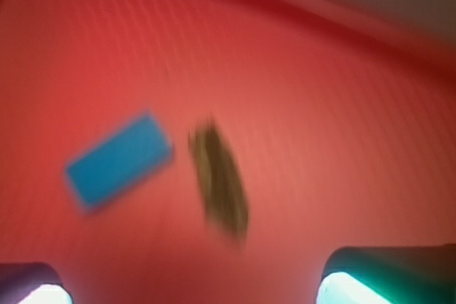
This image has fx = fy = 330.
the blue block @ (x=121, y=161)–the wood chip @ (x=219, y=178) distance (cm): 6
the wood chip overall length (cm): 7
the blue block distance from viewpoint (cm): 19
